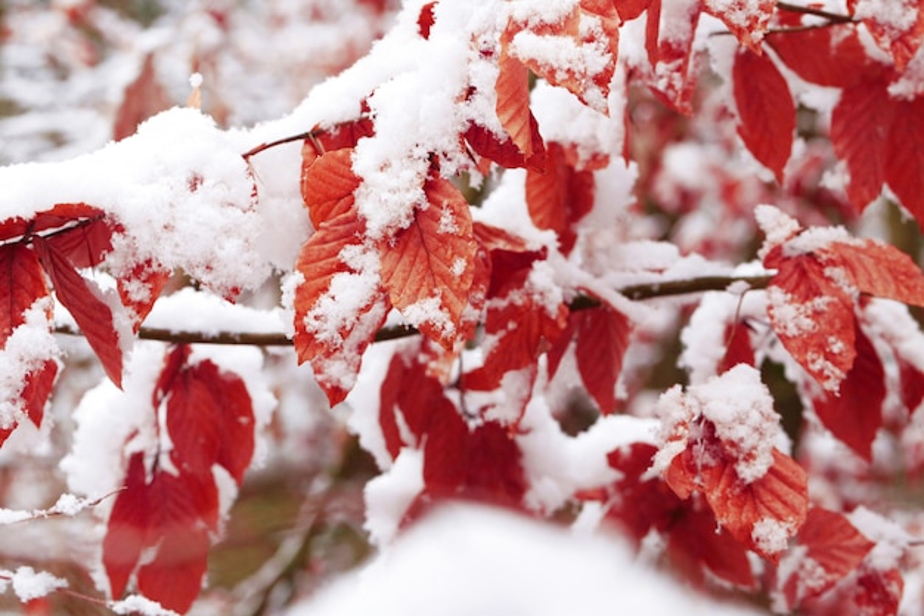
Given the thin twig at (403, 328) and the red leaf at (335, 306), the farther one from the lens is the thin twig.
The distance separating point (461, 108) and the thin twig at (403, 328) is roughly 138mm.
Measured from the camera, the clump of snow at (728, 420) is 533mm away.
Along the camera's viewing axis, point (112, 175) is 500mm out.
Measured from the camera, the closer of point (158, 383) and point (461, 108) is point (461, 108).
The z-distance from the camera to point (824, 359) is 547mm.
